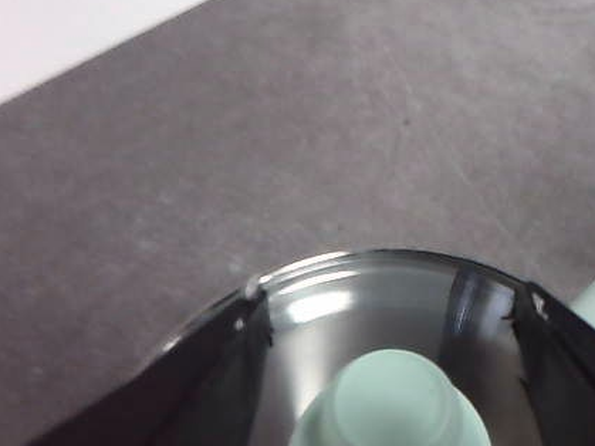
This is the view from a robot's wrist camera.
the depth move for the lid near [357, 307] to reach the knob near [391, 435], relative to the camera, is closer
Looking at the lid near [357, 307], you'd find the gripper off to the right in this shot.
